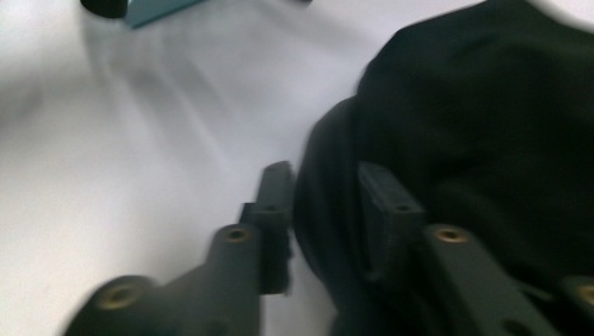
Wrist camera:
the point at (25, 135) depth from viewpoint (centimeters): 19.4
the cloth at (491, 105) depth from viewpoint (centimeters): 13.3
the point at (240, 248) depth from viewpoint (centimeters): 6.6
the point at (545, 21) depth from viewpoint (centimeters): 16.8
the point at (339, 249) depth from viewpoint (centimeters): 9.3
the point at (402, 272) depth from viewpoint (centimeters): 7.4
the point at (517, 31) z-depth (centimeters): 16.7
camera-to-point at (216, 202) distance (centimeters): 14.5
